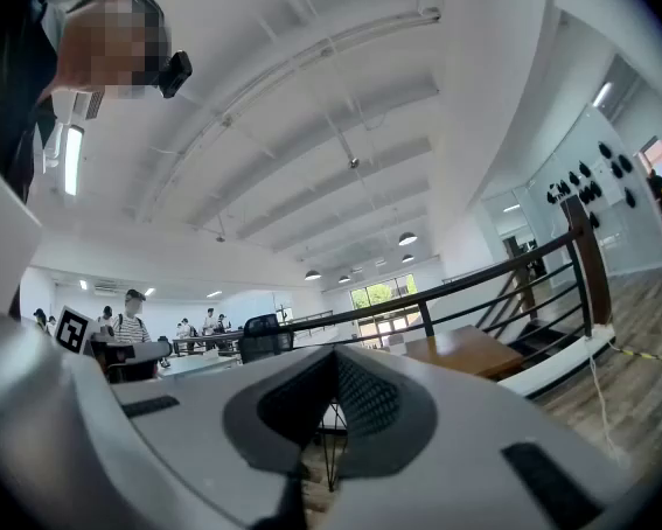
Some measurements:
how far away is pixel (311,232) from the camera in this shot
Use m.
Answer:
The scene depth at pixel (311,232) is 5.58 m.
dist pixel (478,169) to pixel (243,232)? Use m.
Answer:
Straight-line distance, pixel (478,169) to pixel (243,232): 5.54 m.
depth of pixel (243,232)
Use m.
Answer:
Measured from the camera, pixel (243,232) is 4.76 m away.
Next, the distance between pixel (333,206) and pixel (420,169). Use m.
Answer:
distance from pixel (333,206) to pixel (420,169) is roughly 2.52 m
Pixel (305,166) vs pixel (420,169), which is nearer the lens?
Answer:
From the camera's viewpoint, the closer of pixel (305,166) and pixel (420,169) is pixel (305,166).
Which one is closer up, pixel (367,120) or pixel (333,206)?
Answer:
Of the two, pixel (367,120) and pixel (333,206), the one nearest the camera is pixel (367,120).
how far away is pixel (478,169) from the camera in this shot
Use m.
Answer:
The camera is separated from pixel (478,169) by 1.92 m.
